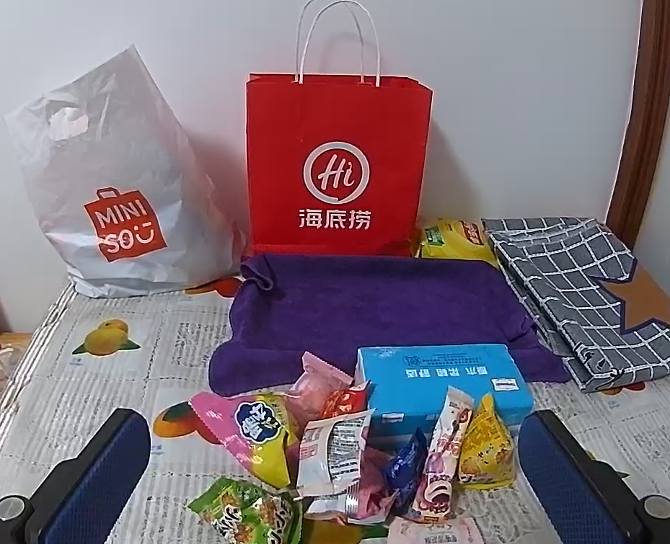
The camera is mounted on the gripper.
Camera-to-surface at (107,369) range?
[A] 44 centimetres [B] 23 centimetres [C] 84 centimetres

A

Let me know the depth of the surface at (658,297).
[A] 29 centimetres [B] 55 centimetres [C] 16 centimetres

B

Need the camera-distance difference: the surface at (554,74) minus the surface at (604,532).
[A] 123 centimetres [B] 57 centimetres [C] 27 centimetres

B

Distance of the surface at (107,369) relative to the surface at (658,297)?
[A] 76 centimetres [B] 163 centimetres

A

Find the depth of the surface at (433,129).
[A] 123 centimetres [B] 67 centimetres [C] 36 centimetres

B

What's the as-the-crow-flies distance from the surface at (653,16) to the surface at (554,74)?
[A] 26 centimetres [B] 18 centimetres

A

